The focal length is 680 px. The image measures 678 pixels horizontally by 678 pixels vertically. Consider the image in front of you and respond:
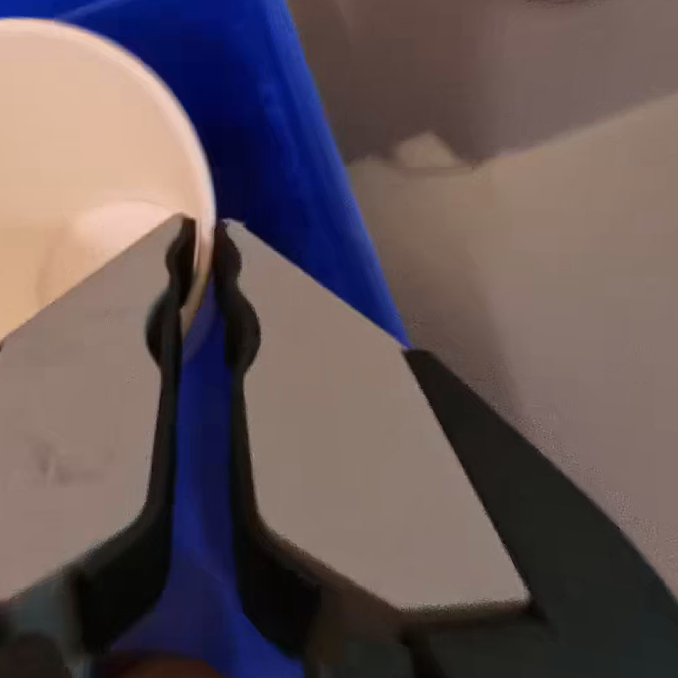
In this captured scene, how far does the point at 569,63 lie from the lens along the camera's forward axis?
0.252 meters

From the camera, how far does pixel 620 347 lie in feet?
0.777

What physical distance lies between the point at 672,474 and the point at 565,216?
0.085m

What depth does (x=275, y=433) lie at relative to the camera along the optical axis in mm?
84

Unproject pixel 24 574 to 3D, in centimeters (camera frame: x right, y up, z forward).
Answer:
(-3.1, -2.3, 6.3)

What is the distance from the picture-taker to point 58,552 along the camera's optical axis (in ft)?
0.216

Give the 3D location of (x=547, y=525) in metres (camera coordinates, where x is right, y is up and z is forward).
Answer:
(0.020, -0.019, 0.079)

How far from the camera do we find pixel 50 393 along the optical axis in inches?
3.24

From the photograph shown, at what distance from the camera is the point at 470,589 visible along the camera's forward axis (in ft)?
0.234

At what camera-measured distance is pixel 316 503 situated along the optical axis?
76mm

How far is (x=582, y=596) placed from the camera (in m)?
0.073

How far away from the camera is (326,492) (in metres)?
0.078

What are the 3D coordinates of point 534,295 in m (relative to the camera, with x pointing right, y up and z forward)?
(0.060, 0.016, 0.239)
